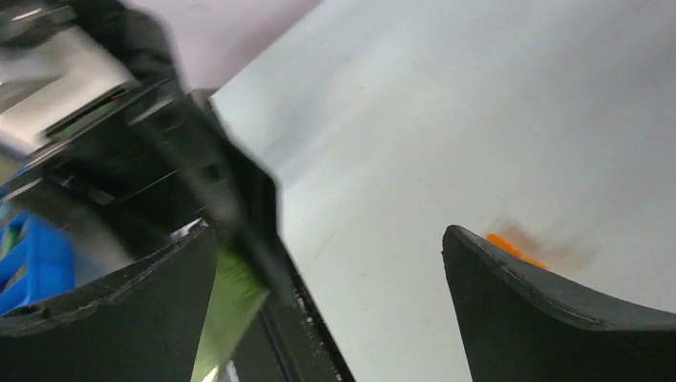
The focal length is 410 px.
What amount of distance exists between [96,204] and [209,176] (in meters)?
0.06

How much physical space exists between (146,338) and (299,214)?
485 mm

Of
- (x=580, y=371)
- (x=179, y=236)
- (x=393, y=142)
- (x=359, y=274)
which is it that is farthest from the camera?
(x=393, y=142)

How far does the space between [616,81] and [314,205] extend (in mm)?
392

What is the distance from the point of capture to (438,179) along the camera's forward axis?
0.51m

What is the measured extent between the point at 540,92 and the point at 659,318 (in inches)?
19.27

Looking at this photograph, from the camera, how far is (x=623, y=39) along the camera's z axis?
478 mm

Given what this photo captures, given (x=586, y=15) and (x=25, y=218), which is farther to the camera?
(x=25, y=218)

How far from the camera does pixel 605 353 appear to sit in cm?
6.2

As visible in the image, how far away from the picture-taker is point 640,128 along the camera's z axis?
1.408 feet

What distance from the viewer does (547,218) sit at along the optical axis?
0.43m

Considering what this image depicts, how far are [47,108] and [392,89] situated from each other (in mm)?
481

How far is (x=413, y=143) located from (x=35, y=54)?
44.8 cm

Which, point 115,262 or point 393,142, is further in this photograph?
point 393,142

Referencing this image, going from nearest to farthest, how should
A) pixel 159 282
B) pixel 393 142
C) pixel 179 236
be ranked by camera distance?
pixel 159 282
pixel 179 236
pixel 393 142

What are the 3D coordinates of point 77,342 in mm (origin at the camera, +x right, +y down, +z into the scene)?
(-43, 25, 66)

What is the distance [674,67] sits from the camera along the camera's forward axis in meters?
0.44

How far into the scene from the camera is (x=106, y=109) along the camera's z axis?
0.18 meters

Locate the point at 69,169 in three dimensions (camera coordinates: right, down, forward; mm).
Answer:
(-129, -10, 193)

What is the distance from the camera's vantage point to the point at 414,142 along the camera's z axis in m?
0.54

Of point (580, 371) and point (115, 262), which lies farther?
point (115, 262)

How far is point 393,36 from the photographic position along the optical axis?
64.1cm

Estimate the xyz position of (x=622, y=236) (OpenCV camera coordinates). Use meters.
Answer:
(0.275, 0.044, 0.397)
